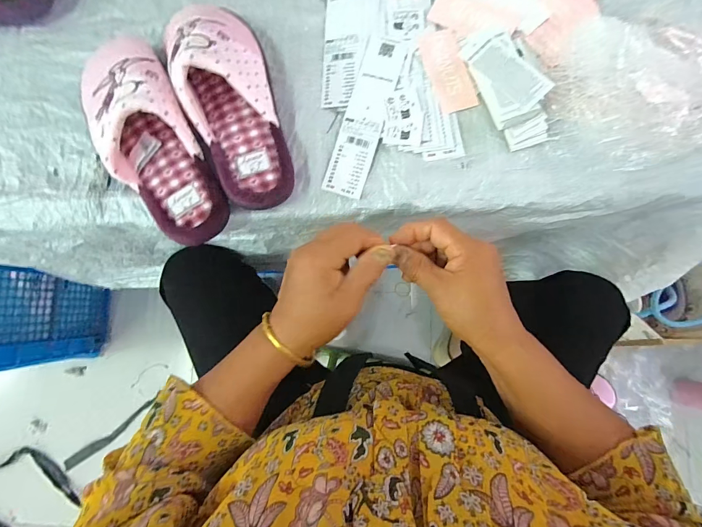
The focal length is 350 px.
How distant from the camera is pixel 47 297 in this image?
2.454ft

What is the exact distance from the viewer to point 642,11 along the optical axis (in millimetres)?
389

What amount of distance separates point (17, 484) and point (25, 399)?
0.908ft

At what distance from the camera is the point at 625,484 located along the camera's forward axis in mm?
268

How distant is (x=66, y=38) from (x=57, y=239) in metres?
0.242

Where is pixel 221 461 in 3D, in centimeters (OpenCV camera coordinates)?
(-10.9, 16.7, 29.6)

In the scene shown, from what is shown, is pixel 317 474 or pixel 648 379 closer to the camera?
pixel 317 474

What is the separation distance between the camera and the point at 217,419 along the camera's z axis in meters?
0.290

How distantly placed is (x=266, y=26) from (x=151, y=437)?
0.448 metres

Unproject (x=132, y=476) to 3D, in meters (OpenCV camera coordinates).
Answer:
(-0.167, 0.163, 0.268)

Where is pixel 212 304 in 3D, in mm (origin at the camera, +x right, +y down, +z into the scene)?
(-220, 64, 554)

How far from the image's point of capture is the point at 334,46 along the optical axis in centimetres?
40.8

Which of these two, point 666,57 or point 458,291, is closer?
point 458,291

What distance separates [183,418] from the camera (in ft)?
0.952

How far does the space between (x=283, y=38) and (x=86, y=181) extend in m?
0.280

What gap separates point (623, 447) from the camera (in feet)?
0.898

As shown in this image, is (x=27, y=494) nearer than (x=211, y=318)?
No

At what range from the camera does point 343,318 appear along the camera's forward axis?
291 millimetres

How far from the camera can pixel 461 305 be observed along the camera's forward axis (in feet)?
0.950

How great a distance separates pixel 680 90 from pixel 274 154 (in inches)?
16.05

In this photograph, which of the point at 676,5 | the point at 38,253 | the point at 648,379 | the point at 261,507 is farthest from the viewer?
the point at 648,379

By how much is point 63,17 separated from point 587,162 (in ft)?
2.064

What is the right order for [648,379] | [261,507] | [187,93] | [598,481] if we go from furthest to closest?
[648,379], [187,93], [598,481], [261,507]
